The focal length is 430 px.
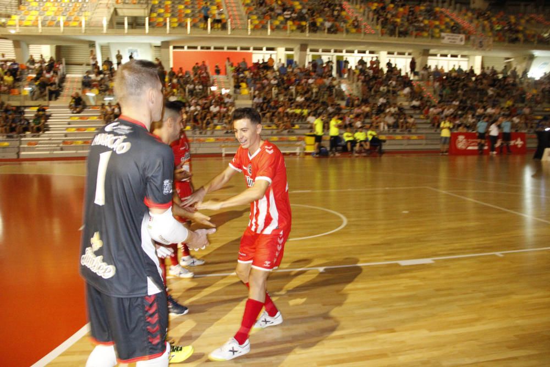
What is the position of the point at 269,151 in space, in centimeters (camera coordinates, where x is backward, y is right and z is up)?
(-348, -4, 26)

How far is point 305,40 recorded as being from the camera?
2586 cm

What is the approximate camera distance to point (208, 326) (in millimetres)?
3824

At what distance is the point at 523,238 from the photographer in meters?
6.54

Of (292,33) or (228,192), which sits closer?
(228,192)

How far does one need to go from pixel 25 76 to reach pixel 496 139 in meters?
23.8

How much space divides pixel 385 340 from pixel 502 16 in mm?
35684

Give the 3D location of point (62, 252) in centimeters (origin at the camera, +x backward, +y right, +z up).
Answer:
(-582, -286, -93)

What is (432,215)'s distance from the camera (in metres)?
8.01

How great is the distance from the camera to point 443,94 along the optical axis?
86.7 feet

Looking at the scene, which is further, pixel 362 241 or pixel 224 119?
pixel 224 119

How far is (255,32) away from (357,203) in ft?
60.6

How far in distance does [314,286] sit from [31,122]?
19.3m

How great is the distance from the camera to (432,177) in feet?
41.8

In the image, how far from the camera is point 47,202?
9062 mm

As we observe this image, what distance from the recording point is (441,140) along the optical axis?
66.4 feet

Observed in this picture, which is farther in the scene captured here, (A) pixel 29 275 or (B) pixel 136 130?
(A) pixel 29 275

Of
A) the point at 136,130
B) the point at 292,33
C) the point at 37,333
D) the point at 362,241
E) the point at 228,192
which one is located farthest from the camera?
the point at 292,33

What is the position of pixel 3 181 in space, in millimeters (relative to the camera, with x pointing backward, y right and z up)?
(-11781, -7406, 45)

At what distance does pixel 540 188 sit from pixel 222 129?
44.4 feet

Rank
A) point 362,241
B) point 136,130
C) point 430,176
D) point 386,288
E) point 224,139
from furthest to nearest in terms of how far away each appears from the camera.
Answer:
point 224,139
point 430,176
point 362,241
point 386,288
point 136,130

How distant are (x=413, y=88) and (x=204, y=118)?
13.5m

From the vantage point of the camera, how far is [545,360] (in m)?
3.25
